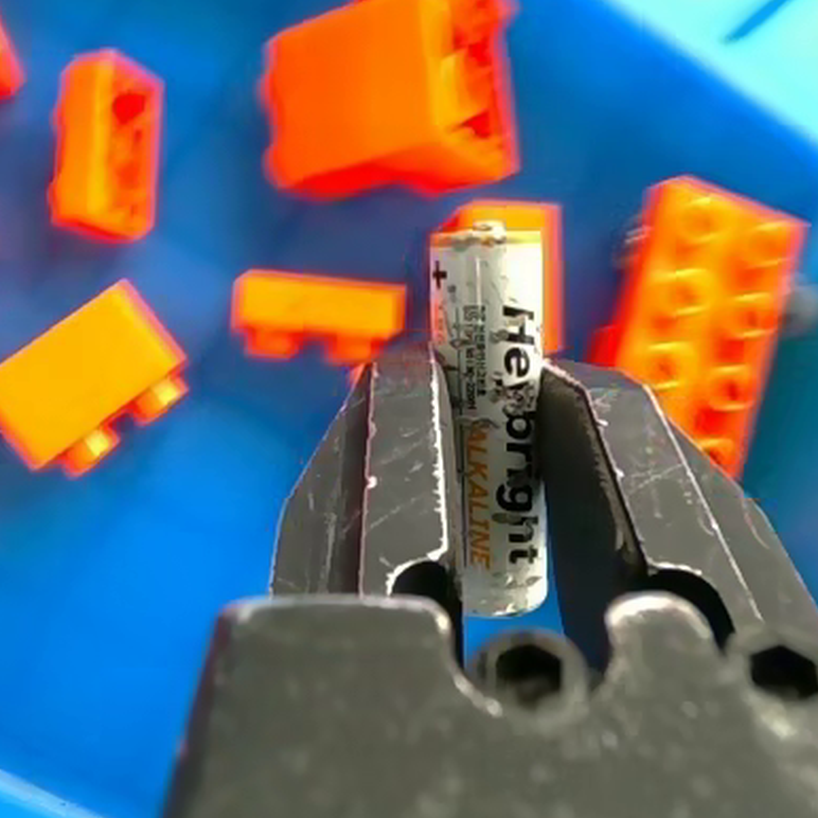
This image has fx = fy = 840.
Does the orange brick at pixel (107, 363) surpass 4.7 centimetres in width? True or false? -> false
what length is the orange brick at pixel (107, 363) -> 3.3 centimetres
What's the range from the camera to the silver battery at pixel (484, 268)? -> 9.8 centimetres
